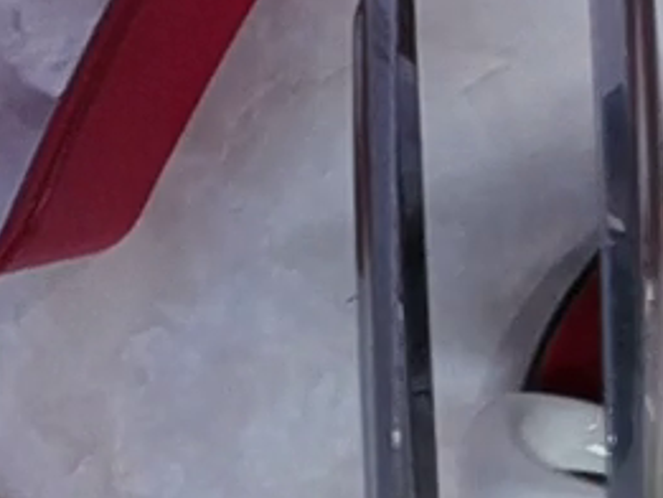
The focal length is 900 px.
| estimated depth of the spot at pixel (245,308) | 9.1 inches |
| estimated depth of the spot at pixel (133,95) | 7.7 inches |
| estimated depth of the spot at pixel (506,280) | 8.4 inches |
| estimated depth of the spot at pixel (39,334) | 9.8 inches |
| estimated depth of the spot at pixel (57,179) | 7.3 inches |
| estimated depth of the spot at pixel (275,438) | 9.2 inches |
